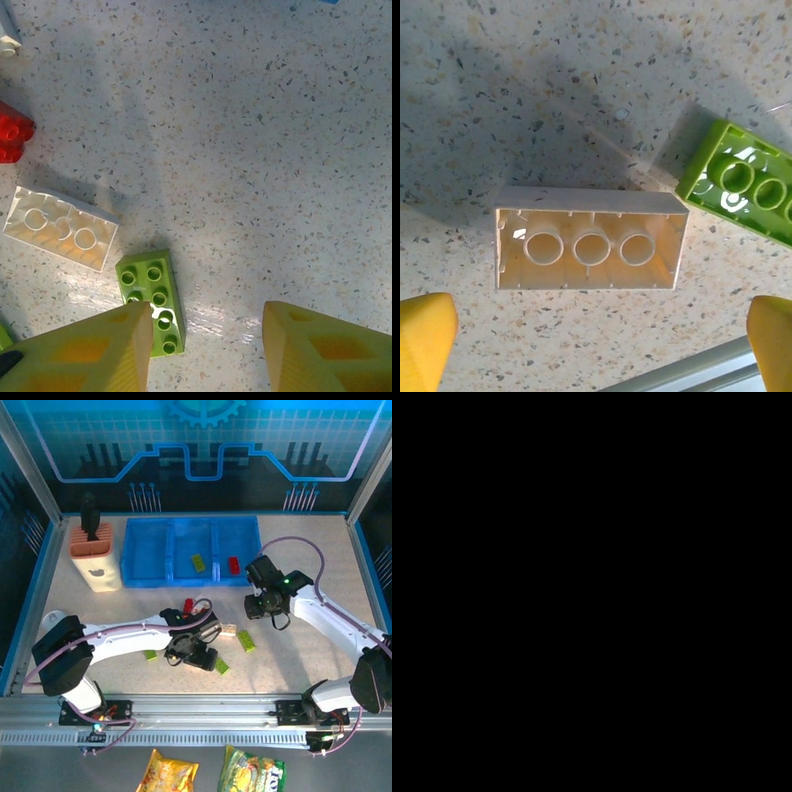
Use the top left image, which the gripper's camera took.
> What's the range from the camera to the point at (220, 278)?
Close to 213 millimeters.
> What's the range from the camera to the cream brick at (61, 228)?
Close to 191 millimeters.
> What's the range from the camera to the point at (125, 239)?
Close to 212 millimeters.
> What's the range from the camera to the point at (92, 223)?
Close to 190 millimeters.
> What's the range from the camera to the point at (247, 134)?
Close to 202 millimeters.
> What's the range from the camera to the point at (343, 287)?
Close to 210 millimeters.
